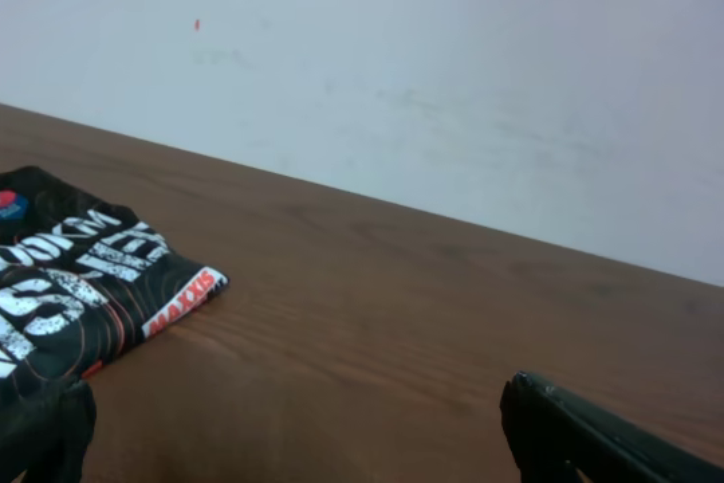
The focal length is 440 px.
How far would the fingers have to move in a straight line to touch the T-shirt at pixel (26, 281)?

Roughly 268 millimetres.

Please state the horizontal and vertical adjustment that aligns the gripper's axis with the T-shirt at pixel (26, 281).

Left 184 millimetres, down 79 millimetres.

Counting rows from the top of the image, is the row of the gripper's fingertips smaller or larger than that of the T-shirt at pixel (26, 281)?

Larger.

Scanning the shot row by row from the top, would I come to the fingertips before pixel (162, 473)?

Yes.

